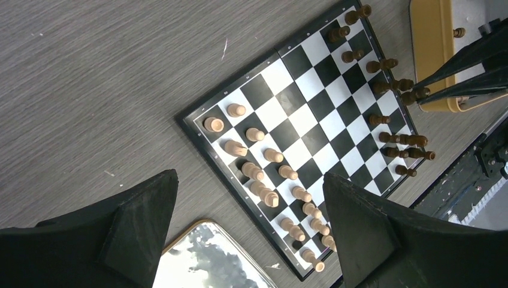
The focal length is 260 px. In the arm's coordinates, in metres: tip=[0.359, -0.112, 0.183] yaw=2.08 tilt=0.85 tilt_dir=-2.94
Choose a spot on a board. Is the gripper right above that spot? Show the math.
Board: pixel (305, 95)
Going straight down, the gripper lands at: (206, 151)
Error right in the image ~ 0.124 m
Error up in the image ~ 0.067 m
Image right, in the arm's axes = (cos(yaw), sin(yaw)) = (cos(2.08), sin(2.08)) = (-0.487, 0.873)
Image up, in the arm's axes = (-sin(yaw), cos(yaw)) = (-0.873, -0.487)
Move = error right * image right + error up * image up = 0.124 * (-0.487, 0.873) + 0.067 * (-0.873, -0.487) = (-0.119, 0.076) m
New position = tip + move = (0.359, -0.112) + (-0.119, 0.076) = (0.240, -0.036) m
Distance to move = sqrt((-0.119)**2 + 0.076**2) = 0.141 m
Lined up (within 0.02 m)? 0.141 >= 0.02, so no
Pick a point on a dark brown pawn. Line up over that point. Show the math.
Dark brown pawn: pixel (341, 32)
Going straight down, the gripper lands at: (206, 151)
Error right in the image ~ 0.159 m
Error up in the image ~ 0.141 m
Image right, in the arm's axes = (cos(yaw), sin(yaw)) = (cos(2.08), sin(2.08)) = (-0.487, 0.873)
Image up, in the arm's axes = (-sin(yaw), cos(yaw)) = (-0.873, -0.487)
Move = error right * image right + error up * image up = 0.159 * (-0.487, 0.873) + 0.141 * (-0.873, -0.487) = (-0.201, 0.070) m
New position = tip + move = (0.359, -0.112) + (-0.201, 0.070) = (0.158, -0.042) m
Distance to move = sqrt((-0.201)**2 + 0.070**2) = 0.213 m
Lined up before moving (within 0.02 m)? 0.213 >= 0.02, so no
